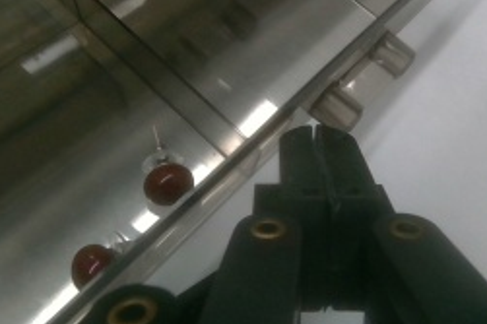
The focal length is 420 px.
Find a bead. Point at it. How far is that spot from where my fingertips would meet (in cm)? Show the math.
Where the fingertips would meet: pixel (307, 164), depth ≈ 11.4 cm
Bead: pixel (169, 179), depth ≈ 12.6 cm
Ahead = object depth − fingertip depth = 12.6 − 11.4 = 1.2 cm
Right of the fingertips ≈ -4.0 cm
Down from the fingertips ≈ 0.6 cm
Straight-line distance = √(ahead² + right² + down²) = √(1.2² + (-4.0)² + 0.6²) = 4.2 cm
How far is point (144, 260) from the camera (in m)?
0.113
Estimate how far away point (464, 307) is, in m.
0.053
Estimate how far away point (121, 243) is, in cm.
11.8
